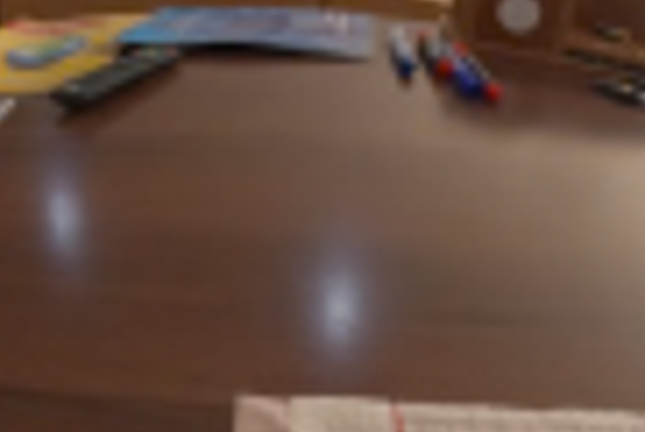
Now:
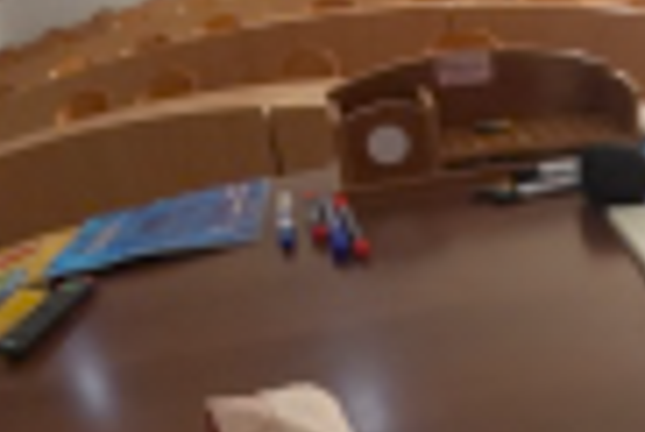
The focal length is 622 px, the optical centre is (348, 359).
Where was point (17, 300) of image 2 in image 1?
[77, 61]
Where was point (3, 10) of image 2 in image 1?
out of view
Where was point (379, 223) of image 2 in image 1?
[501, 80]
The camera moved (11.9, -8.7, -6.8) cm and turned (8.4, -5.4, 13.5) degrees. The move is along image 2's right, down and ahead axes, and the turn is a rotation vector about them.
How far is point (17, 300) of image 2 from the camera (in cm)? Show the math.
Same point in image 1: (77, 61)
Lens distortion: too large to triangulate
Depth by eye ≈ 68.8 cm
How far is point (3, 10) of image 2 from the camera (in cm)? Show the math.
Same point in image 1: out of view, so can't triangulate
Depth by eye ≈ 572.2 cm
